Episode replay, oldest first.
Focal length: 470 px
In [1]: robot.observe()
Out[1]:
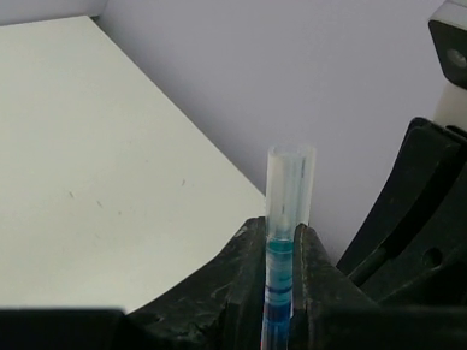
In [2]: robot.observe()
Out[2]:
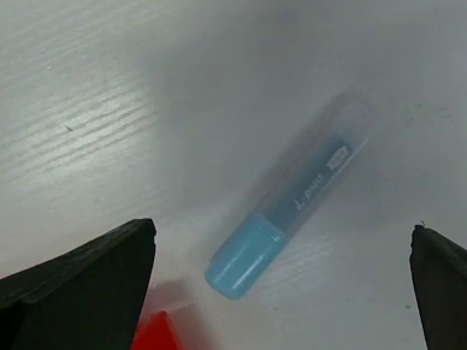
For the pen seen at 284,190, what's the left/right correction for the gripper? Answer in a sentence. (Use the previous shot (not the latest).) The horizontal offset in the image from the tool tip to the pen seen at 284,190 is 0.2 cm to the right.
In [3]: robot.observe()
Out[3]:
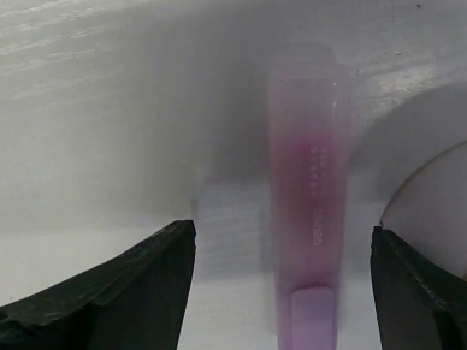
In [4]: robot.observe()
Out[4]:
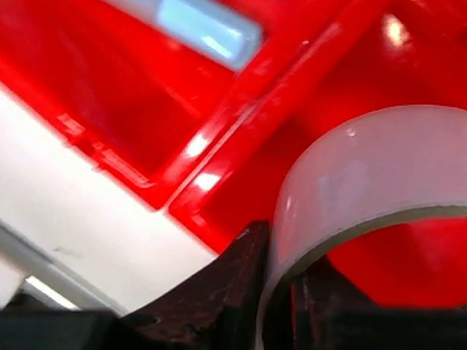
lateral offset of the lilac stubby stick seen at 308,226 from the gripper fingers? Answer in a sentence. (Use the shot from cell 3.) I need to move sideways to line up with the lilac stubby stick seen at 308,226, and the move is 0.9 cm to the right.
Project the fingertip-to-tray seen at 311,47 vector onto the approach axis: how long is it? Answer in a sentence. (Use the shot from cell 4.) Depth-wise, along the approach, the tray seen at 311,47 lies in front of the fingers by 4.5 cm.
